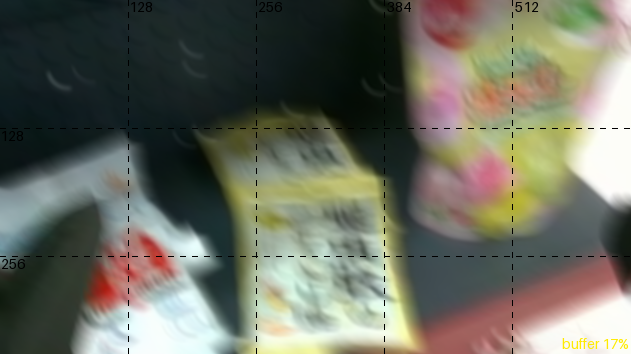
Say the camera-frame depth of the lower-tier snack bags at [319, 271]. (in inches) Approximately 20.4 inches
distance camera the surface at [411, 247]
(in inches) Approximately 22.6 inches
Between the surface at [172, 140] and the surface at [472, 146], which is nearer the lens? The surface at [472, 146]
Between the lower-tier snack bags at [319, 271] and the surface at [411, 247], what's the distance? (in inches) Approximately 3.9 inches
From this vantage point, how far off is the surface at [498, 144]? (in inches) Approximately 21.2 inches
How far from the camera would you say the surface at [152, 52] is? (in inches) Approximately 23.6 inches
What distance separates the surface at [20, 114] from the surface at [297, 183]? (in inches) Approximately 9.9 inches
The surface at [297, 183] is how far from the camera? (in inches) Approximately 23.7 inches
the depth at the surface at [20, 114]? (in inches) Approximately 22.8 inches
